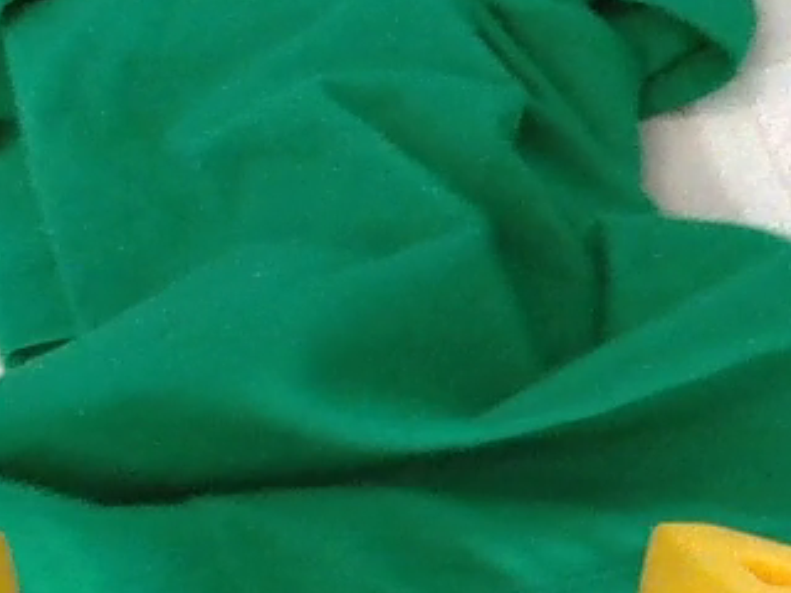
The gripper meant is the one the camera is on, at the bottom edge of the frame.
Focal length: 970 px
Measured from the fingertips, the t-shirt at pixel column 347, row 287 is 9 centimetres away.
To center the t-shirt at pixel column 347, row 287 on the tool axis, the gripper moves 1 centimetre right and 2 centimetres down.
